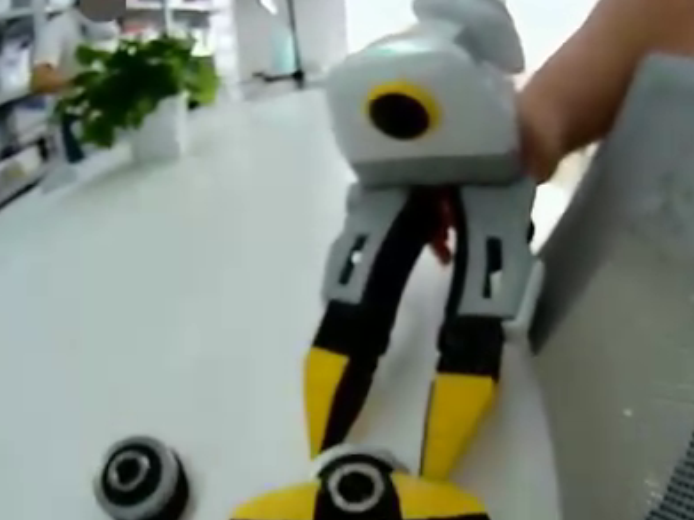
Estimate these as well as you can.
How far is the spot at pixel (x=375, y=2) from me, looking through this camera?
A) 73 inches
B) 162 inches
Answer: B)
From where the camera stands, is the spot at pixel (x=506, y=279) or the spot at pixel (x=77, y=401) closer?
A) the spot at pixel (x=77, y=401)
B) the spot at pixel (x=506, y=279)
Answer: B)
need distance the wheel located at (x=357, y=494) to the spot at pixel (x=506, y=279)
A) 4 inches
B) 14 inches
C) 7 inches
Answer: A)
How far do you reckon the spot at pixel (x=375, y=2) is from the spot at pixel (x=80, y=281)?
A) 75 inches
B) 202 inches
C) 123 inches
Answer: B)
Give me the depth of the wheel located at (x=357, y=494).
A) 9 inches
B) 4 inches
Answer: B)
